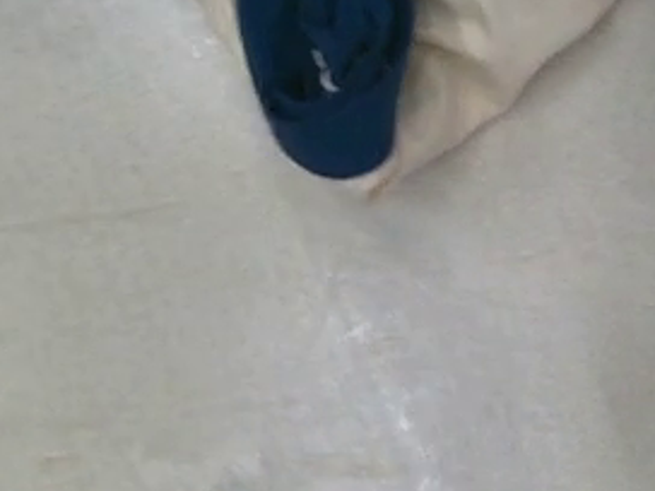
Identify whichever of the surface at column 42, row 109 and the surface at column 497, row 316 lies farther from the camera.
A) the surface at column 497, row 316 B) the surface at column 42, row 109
B
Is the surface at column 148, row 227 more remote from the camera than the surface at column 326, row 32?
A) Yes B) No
A
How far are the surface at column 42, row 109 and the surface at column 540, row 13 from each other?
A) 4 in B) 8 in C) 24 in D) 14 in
A
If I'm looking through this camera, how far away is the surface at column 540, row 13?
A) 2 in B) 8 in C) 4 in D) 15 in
B
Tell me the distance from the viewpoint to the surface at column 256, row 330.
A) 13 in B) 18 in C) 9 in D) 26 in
C
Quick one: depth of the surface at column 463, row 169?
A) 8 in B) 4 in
A
